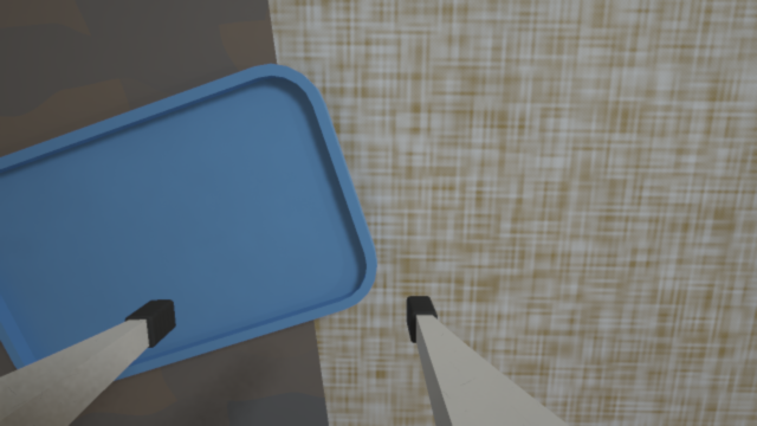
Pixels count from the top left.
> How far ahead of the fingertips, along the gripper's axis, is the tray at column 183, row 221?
0.115 meters
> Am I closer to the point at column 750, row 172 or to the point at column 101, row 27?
the point at column 101, row 27
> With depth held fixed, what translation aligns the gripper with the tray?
0.091 meters to the left, 0.012 meters up
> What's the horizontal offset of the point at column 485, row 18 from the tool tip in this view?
0.099 meters to the right
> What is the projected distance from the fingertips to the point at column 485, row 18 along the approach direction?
0.111 meters
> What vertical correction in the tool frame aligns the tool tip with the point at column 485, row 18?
0.136 meters up
